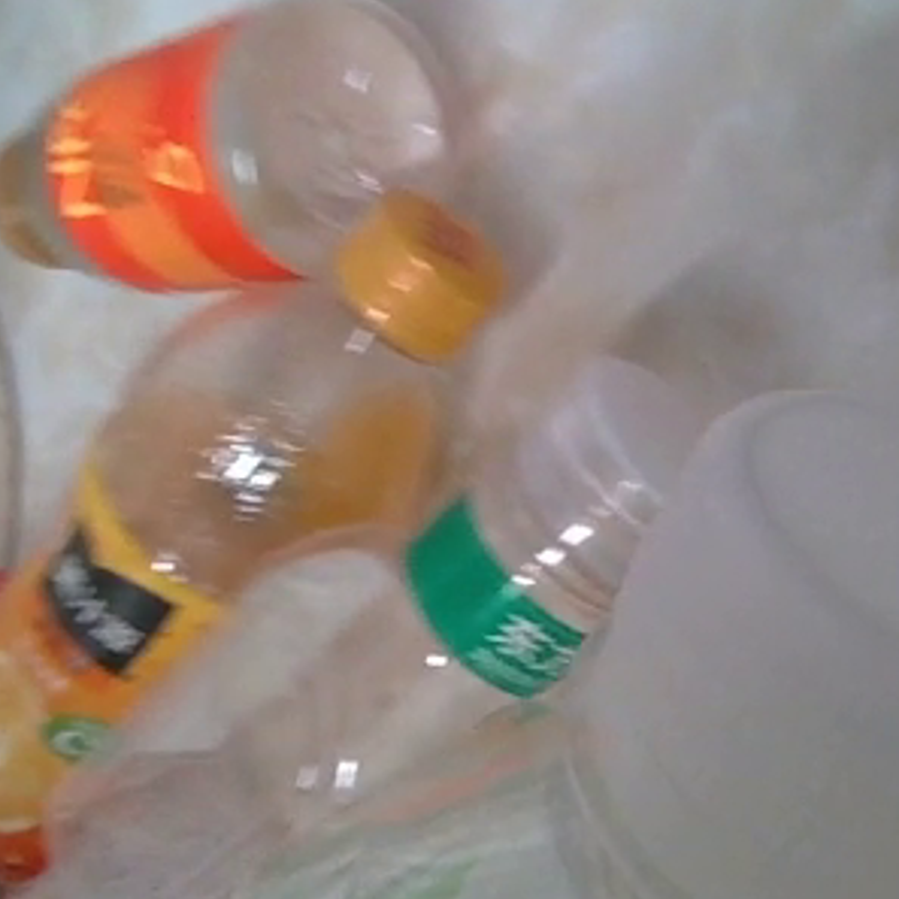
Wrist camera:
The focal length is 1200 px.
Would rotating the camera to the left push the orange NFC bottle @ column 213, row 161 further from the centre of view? No
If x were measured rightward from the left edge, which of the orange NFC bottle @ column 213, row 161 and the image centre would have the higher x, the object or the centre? The centre
